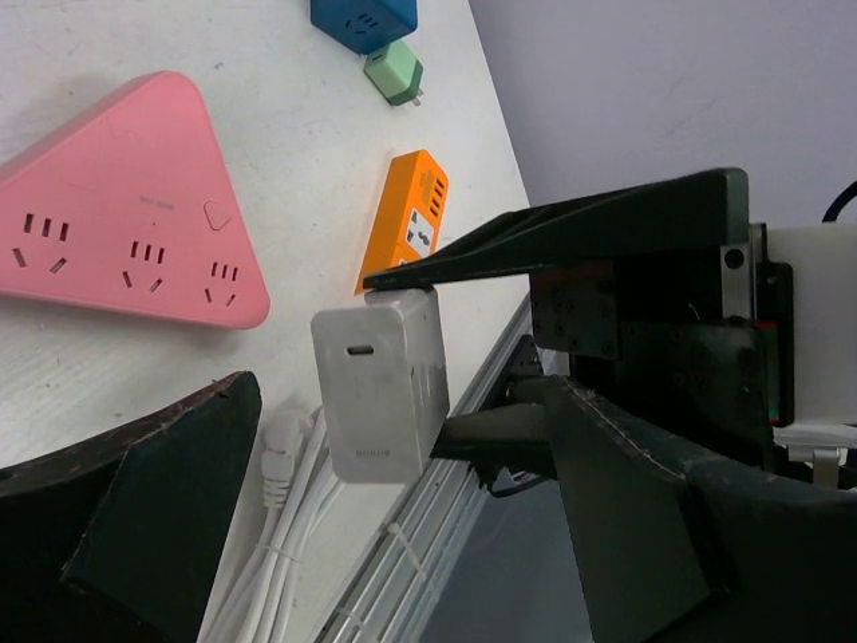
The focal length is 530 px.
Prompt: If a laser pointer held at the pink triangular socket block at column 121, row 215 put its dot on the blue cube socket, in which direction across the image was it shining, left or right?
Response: right

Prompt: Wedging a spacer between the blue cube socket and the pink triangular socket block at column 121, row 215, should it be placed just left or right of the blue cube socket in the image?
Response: left

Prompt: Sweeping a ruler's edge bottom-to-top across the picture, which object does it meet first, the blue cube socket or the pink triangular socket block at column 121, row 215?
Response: the pink triangular socket block

